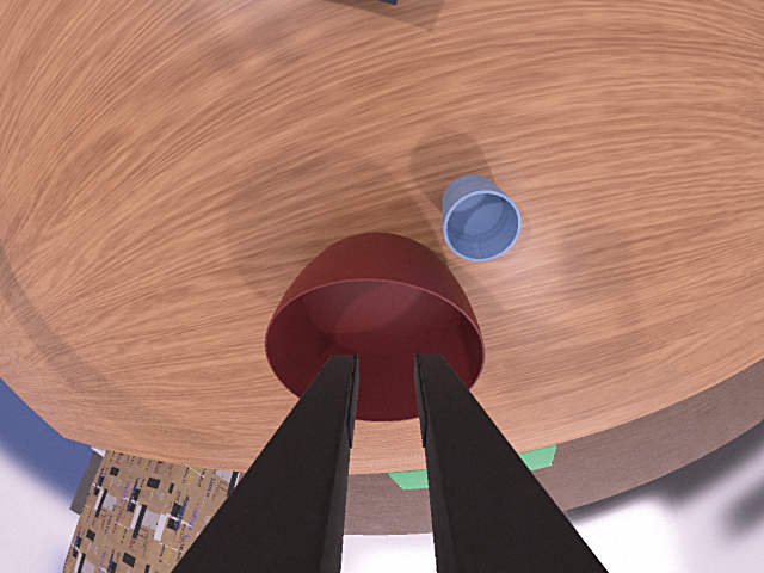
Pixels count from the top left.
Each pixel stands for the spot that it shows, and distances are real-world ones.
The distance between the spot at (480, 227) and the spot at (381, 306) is 0.082 m.
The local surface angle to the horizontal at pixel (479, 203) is 0 degrees.
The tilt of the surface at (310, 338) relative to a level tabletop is 76 degrees.
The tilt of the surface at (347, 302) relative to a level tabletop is 0 degrees.
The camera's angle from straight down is 38 degrees.
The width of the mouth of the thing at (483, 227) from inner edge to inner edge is 0.036 m.
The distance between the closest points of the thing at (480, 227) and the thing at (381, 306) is 0.011 m.
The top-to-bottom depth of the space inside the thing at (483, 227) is 0.023 m.
